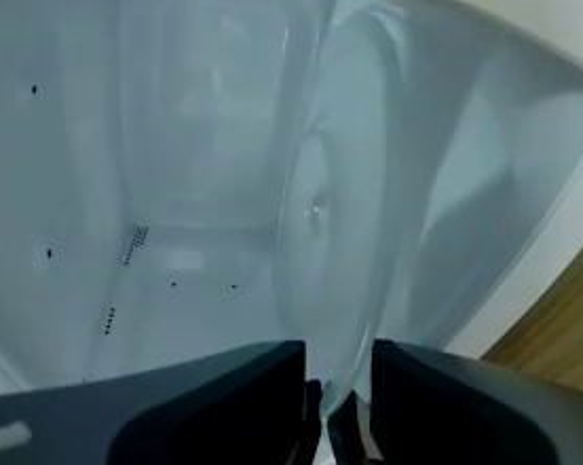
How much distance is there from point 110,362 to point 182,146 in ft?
0.68

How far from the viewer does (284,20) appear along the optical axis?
0.787 ft

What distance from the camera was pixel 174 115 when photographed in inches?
11.30

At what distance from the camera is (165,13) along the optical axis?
223 millimetres

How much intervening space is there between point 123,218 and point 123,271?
0.06 metres

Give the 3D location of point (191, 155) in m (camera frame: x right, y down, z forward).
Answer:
(-0.104, -0.077, 0.319)

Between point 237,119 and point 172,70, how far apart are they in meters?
0.08

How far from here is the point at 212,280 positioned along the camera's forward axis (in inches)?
13.87

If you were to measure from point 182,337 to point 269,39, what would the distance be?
0.929ft

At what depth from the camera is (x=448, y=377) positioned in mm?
70

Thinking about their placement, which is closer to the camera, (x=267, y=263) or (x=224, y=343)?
(x=224, y=343)

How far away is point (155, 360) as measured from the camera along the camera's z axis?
0.27m

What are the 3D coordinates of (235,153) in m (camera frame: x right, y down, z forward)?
(-0.059, -0.081, 0.326)

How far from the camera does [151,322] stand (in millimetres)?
297

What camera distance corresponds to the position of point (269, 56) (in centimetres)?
26.1

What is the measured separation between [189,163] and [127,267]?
0.13 m

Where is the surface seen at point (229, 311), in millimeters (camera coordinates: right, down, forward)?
(-64, 81, 328)

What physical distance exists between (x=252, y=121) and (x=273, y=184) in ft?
0.26

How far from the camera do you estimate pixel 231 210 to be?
14.71 inches
